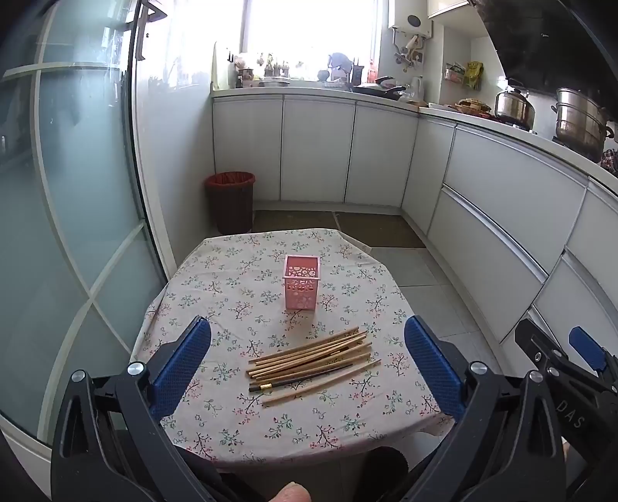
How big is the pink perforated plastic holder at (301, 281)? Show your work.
Real size ≈ 12.4 cm
Edges: (300, 310), (302, 255)
Size in pixels = √((302 - 300)² + (310 - 255)²) = 55 px
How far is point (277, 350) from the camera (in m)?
0.43
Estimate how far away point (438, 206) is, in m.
1.07
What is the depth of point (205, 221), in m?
1.19
